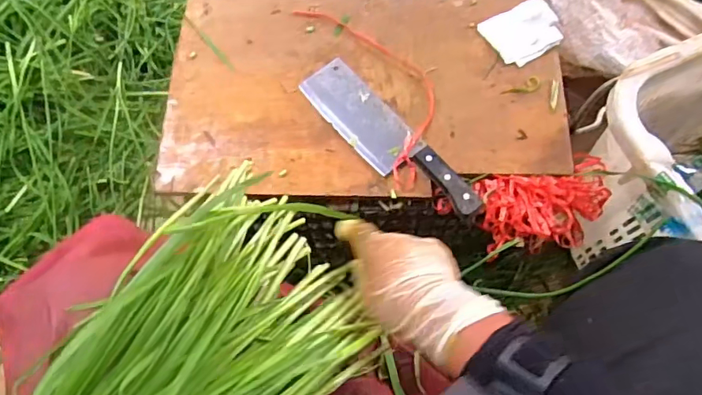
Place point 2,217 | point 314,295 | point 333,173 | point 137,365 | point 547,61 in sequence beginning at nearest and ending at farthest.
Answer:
point 137,365
point 314,295
point 333,173
point 547,61
point 2,217

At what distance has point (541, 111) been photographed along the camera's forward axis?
0.645 m

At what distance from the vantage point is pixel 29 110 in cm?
87.4

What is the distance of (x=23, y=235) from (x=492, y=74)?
30.75 inches

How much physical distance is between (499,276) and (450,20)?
0.403 metres

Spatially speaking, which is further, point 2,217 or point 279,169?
point 2,217

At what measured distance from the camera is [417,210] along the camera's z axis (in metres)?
0.734

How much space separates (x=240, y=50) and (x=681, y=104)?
61.5 cm

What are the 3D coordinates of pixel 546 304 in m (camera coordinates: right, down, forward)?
(0.198, 0.109, 0.513)

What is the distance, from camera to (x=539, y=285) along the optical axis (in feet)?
2.767

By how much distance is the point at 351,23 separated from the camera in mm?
699

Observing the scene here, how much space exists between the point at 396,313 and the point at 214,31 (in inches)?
19.36

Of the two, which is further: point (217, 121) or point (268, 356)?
point (217, 121)

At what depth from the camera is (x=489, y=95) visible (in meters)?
0.651

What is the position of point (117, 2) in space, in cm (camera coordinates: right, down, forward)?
(-44.7, -37.2, 98.7)

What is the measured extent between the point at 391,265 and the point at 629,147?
31.7 centimetres

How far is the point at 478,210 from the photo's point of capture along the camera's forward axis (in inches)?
23.18

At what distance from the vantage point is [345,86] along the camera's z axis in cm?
65.8

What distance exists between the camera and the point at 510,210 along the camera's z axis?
1.902 feet

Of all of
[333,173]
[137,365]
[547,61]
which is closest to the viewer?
[137,365]

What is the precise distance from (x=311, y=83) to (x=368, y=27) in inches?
4.58

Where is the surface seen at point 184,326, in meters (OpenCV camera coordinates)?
(-0.120, 0.093, 0.366)

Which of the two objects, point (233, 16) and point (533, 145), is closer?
point (533, 145)
